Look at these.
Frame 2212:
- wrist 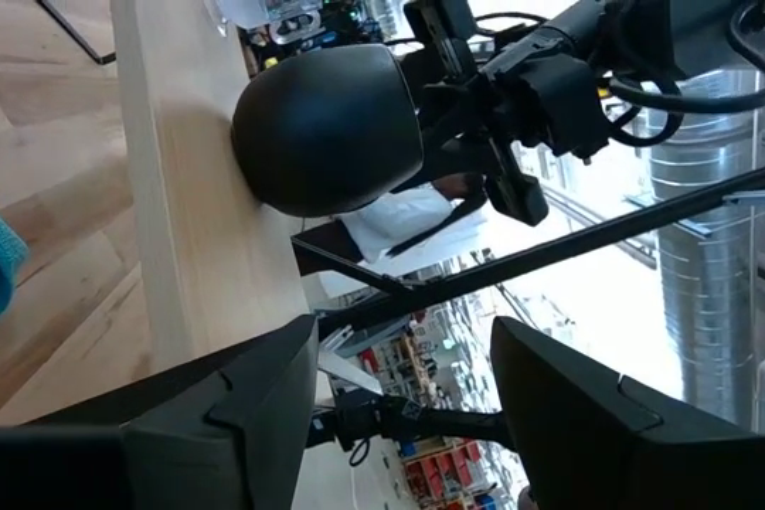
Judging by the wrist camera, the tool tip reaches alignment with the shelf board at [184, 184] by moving up.
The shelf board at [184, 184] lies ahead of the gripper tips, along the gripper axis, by 8.5 cm.
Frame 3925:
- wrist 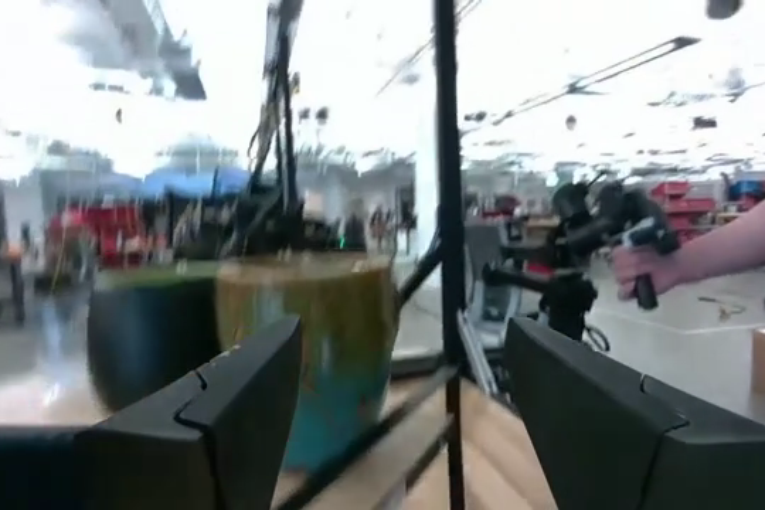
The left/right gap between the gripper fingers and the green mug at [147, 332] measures 14.8 cm left.
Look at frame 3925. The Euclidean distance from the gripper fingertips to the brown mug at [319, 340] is 12.4 cm.
